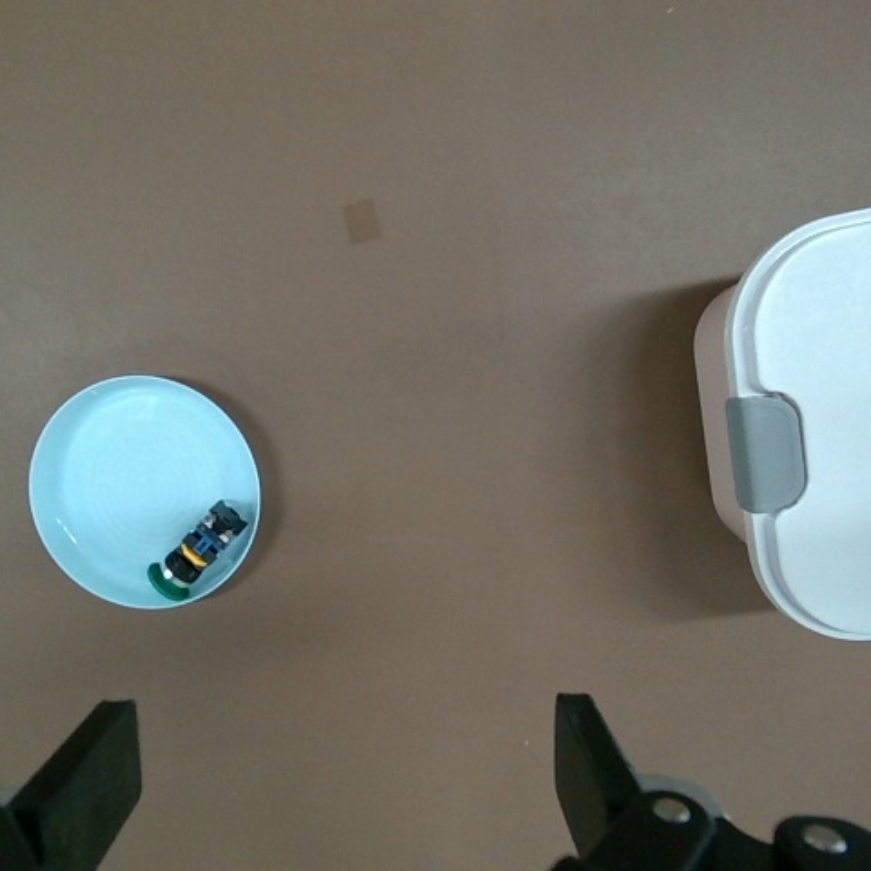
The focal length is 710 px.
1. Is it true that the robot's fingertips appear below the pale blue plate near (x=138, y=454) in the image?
yes
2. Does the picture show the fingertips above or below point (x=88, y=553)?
below
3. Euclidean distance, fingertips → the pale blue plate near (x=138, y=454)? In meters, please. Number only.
0.441
